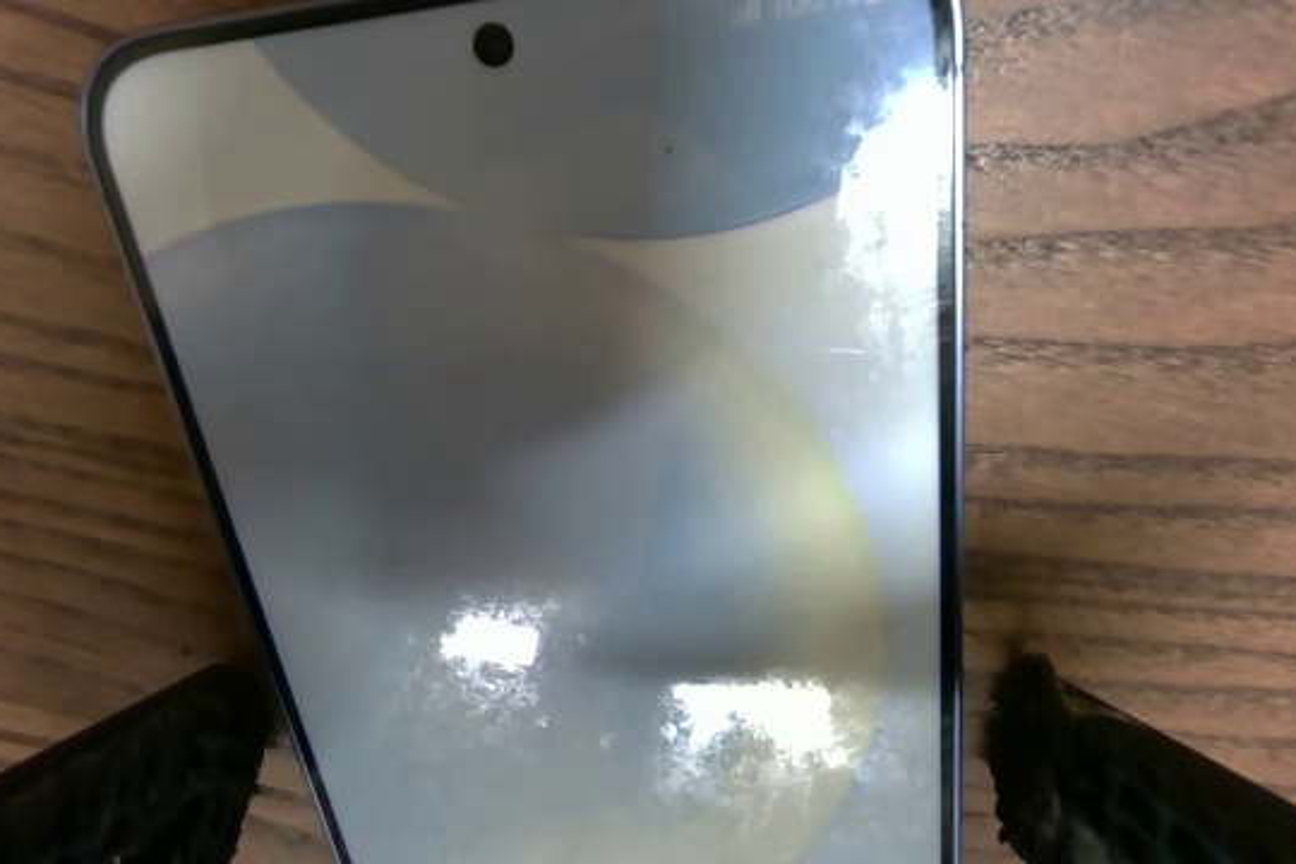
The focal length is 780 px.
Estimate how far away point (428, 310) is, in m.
0.076
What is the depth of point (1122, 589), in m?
0.090
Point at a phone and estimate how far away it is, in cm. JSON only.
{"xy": [546, 243], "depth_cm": 7.3}
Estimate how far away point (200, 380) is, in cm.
7.9
